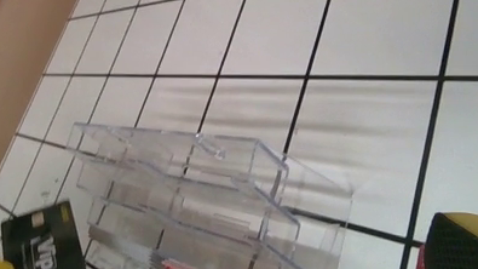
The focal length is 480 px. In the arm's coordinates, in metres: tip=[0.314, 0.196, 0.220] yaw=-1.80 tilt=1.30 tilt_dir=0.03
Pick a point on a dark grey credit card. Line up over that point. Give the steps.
Dark grey credit card: pixel (46, 257)
Going straight down, the gripper lands: below the picture
Offset right in the picture: about -0.235 m
Offset up in the picture: about 0.086 m
Picture right, in the arm's axes = (cos(yaw), sin(yaw)) = (cos(-1.80), sin(-1.80)) = (-0.227, -0.974)
Picture up, in the arm's axes = (-sin(yaw), cos(yaw)) = (0.974, -0.227)
Move = offset right * picture right + offset up * picture up = -0.235 * (-0.227, -0.974) + 0.086 * (0.974, -0.227) = (0.137, 0.209) m
Target = tip + move = (0.314, 0.196) + (0.137, 0.209) = (0.451, 0.405) m
Length of the move = sqrt(0.137^2 + 0.209^2) = 0.250 m
Already lined up (within 0.02 m)? 0.250 >= 0.02, so no
